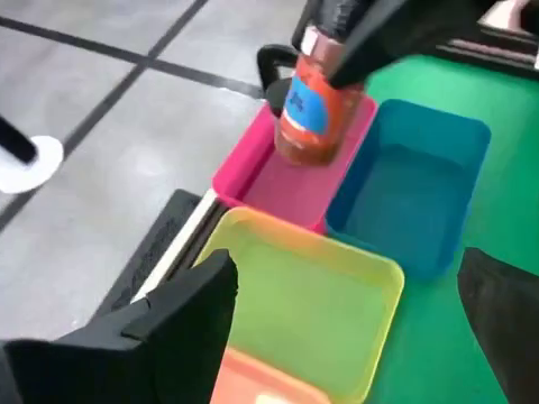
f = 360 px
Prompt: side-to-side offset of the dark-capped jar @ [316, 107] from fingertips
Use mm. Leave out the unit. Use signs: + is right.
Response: -9

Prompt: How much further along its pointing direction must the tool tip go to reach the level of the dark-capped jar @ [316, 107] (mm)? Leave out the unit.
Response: 125

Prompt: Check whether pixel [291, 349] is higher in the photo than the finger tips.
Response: no

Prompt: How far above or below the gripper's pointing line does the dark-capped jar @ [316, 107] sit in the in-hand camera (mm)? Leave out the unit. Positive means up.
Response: 36

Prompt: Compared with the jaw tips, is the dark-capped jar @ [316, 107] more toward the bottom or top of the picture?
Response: top

